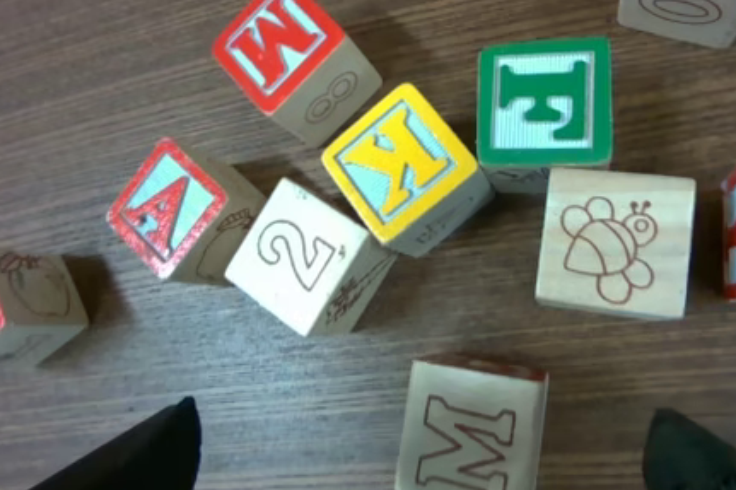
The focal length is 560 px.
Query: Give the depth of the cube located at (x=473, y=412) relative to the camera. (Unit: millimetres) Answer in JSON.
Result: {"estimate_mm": 122}
